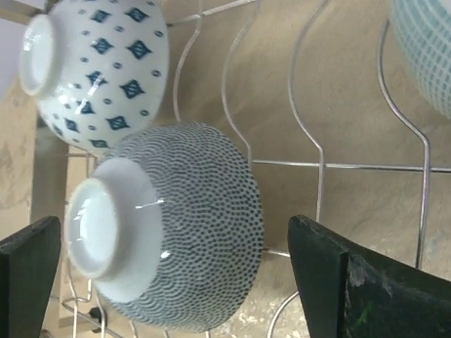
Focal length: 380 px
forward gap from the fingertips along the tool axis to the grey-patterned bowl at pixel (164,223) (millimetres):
10
